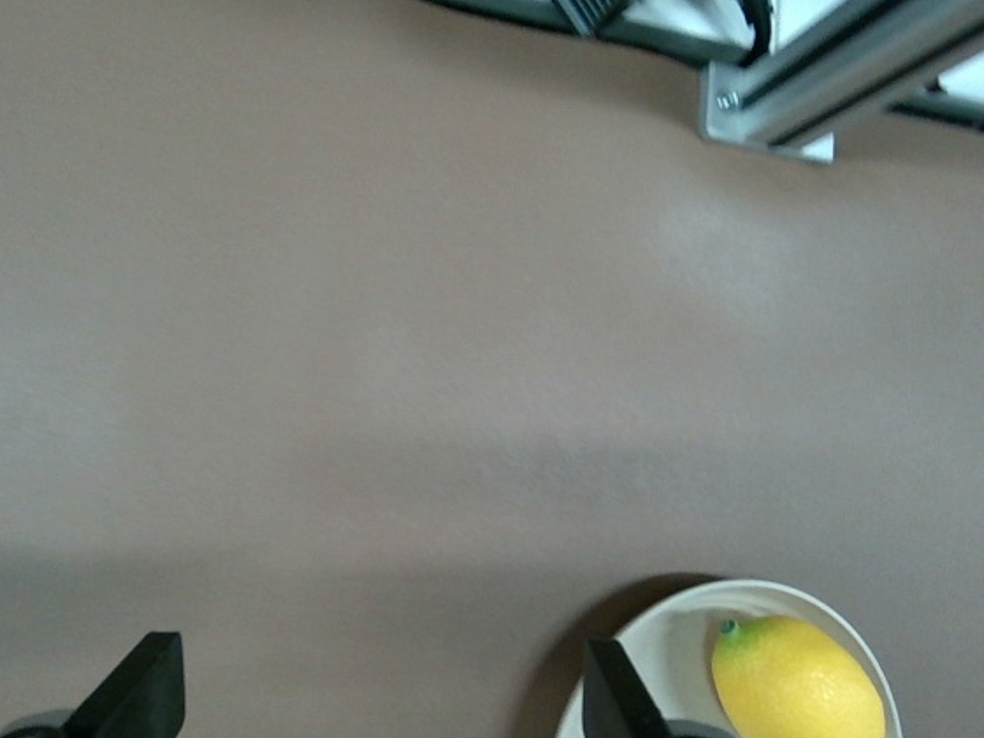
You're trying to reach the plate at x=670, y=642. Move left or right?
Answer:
right
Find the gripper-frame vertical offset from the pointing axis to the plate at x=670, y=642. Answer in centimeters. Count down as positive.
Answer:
6.7
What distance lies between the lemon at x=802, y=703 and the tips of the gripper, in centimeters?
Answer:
22.1
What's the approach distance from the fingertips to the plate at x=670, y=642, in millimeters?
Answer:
168
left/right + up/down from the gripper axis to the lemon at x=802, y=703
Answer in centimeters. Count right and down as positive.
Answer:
17.1, 7.3
